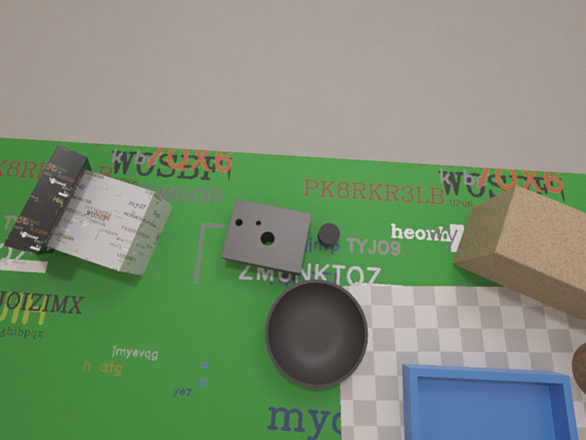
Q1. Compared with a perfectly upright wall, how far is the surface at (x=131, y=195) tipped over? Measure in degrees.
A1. About 90°

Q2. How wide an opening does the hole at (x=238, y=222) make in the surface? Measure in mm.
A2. About 8 millimetres

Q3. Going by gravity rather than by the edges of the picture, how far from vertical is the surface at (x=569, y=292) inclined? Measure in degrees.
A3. About 0°

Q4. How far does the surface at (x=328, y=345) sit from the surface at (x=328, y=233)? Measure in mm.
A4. About 110 millimetres

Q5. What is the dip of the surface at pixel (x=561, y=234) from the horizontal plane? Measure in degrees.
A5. About 0°

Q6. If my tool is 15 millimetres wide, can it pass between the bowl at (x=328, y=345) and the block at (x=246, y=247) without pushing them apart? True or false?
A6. False

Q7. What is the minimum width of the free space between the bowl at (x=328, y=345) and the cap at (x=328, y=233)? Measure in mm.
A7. About 39 millimetres

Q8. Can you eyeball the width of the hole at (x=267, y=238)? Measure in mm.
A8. About 14 millimetres

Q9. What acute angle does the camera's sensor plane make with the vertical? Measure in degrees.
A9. About 76°

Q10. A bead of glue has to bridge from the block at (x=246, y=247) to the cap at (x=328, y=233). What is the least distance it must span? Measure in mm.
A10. About 11 millimetres

